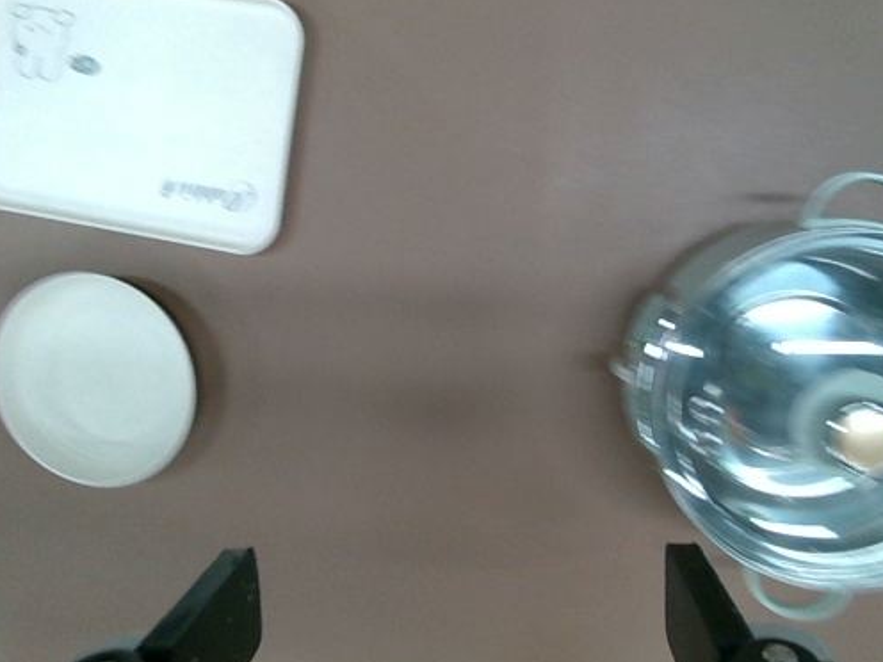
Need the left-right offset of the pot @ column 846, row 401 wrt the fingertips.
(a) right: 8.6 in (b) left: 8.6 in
a
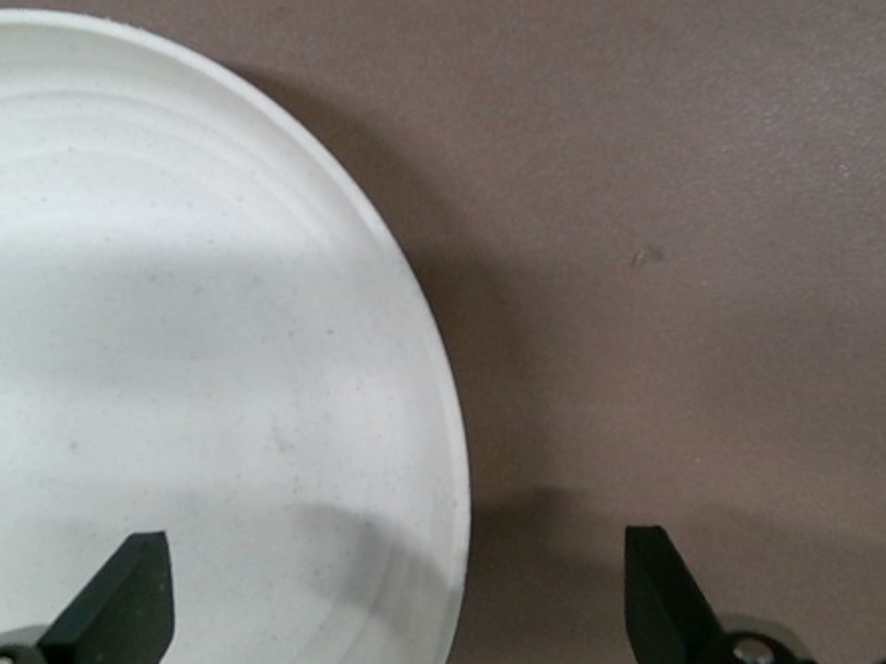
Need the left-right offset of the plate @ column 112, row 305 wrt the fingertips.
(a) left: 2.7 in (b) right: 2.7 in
a
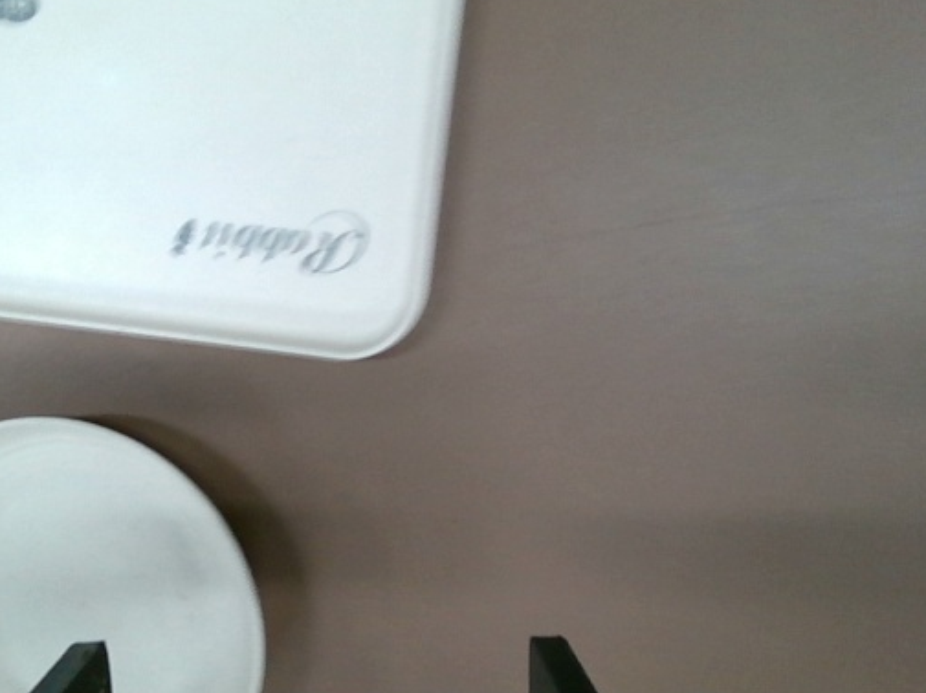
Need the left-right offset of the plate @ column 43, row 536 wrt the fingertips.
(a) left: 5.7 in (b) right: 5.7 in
a
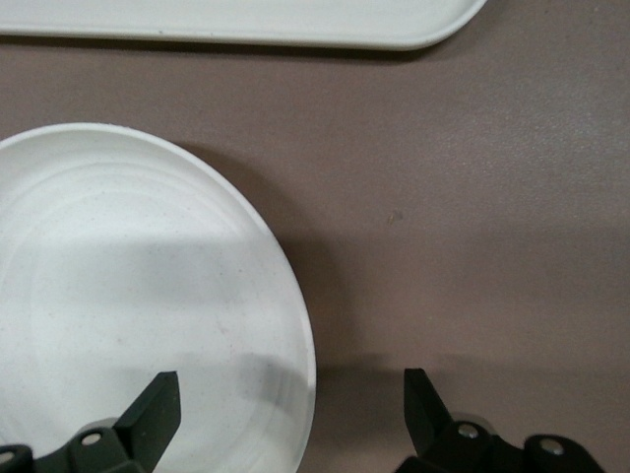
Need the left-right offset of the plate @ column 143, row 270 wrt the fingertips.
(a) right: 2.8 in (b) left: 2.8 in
b
